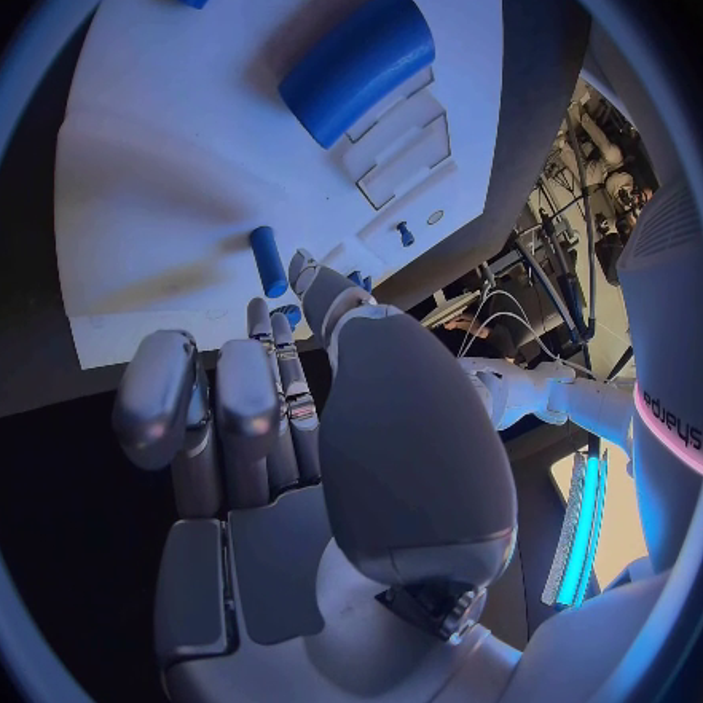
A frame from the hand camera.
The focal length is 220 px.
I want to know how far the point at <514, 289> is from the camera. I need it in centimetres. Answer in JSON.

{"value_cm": 130.2}

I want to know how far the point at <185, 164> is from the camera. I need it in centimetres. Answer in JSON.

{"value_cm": 7.1}

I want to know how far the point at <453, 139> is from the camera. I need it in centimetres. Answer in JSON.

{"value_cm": 13.2}

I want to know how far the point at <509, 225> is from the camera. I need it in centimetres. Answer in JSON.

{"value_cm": 39.4}

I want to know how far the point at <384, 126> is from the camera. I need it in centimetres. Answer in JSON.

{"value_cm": 9.6}

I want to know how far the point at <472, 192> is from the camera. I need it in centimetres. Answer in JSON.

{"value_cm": 21.5}

